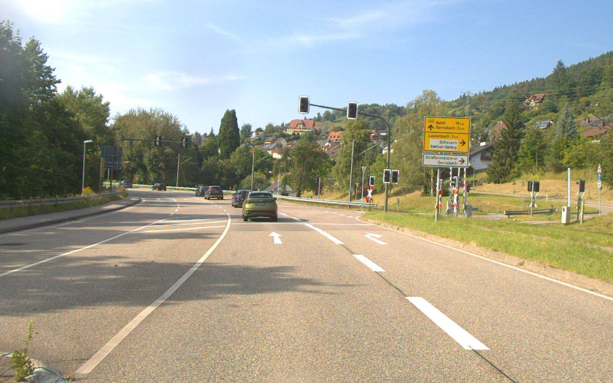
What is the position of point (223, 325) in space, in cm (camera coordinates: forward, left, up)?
(673, 94, -145)

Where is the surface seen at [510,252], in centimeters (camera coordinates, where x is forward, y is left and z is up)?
(1427, -489, -139)

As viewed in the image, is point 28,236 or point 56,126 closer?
point 28,236

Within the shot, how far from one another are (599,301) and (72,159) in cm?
5565

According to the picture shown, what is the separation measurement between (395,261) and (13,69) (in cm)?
2767

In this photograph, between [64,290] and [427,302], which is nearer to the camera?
[427,302]

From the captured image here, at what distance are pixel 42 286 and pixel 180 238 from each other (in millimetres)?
9456

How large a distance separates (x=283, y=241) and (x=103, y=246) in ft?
16.9

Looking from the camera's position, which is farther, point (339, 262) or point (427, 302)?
point (339, 262)

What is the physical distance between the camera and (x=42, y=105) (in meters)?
56.4

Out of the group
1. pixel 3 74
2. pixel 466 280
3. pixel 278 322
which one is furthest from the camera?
pixel 3 74

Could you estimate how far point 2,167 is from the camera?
32257mm

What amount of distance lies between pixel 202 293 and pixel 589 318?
5224 mm

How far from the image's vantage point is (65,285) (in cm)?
935

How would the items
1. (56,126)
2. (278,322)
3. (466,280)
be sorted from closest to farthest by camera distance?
(278,322), (466,280), (56,126)

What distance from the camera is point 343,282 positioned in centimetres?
1002

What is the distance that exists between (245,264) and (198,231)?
32.0 ft

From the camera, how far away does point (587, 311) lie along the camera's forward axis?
7871 mm

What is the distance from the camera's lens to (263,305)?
7.78m

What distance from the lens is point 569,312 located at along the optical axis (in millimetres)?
7811

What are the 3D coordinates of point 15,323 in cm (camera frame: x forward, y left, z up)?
(668, 328, -141)

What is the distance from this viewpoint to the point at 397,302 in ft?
27.0

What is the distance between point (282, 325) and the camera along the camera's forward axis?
6.66 m
